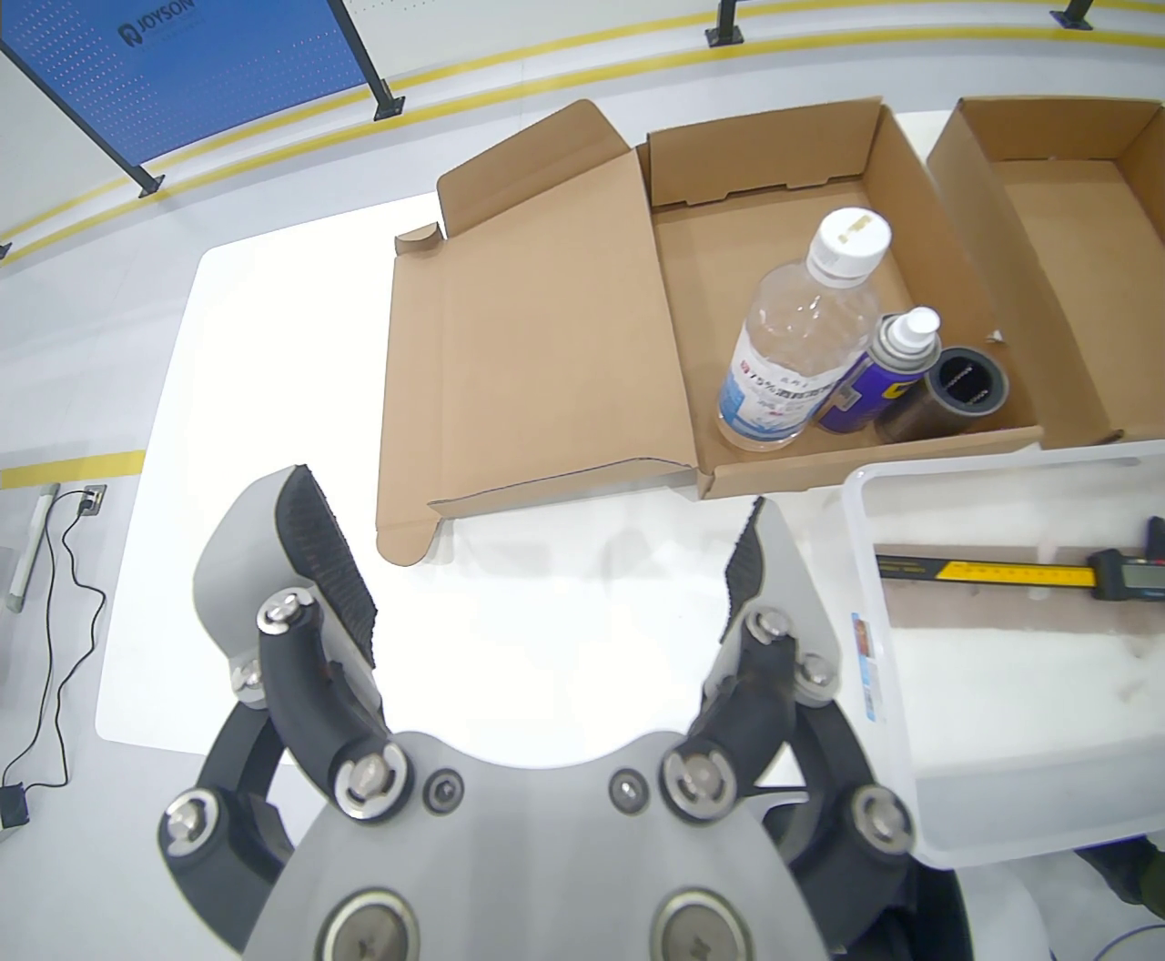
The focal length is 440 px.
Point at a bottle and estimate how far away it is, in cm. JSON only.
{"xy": [815, 311], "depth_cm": 21.2}
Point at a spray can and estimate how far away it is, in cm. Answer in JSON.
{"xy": [904, 348], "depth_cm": 24.5}
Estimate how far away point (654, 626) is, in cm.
32.6
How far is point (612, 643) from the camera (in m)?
0.328
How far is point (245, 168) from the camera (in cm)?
196.9
